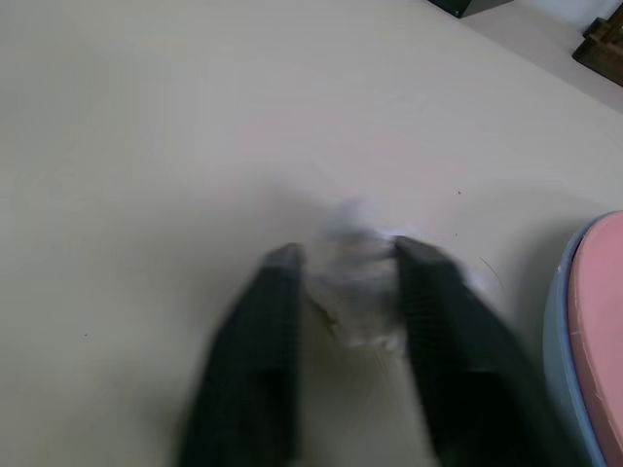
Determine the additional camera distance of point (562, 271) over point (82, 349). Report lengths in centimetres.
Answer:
It's 3.3 cm deeper.
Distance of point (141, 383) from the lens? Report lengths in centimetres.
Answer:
Approximately 8.8 cm.
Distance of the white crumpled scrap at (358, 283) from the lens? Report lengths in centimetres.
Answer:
Roughly 9.8 cm from the viewpoint.
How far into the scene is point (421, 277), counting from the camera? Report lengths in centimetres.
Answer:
Point (421, 277) sits about 7.9 cm away.
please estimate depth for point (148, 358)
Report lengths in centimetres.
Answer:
9.1 cm or so.
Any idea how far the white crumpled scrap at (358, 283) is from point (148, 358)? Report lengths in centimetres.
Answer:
My estimate is 5.5 cm.
